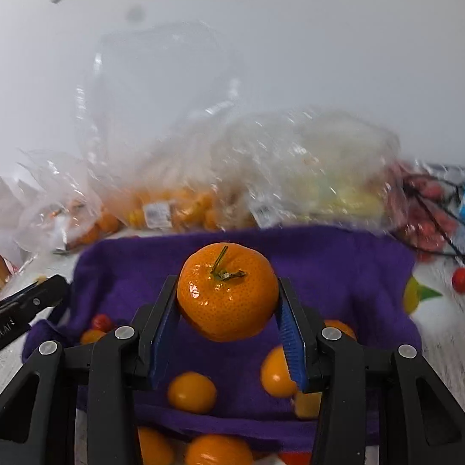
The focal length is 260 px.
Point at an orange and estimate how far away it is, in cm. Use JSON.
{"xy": [226, 294], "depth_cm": 9.4}
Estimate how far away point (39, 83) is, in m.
0.410
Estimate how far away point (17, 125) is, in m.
0.470
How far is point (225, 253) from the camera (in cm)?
10.8
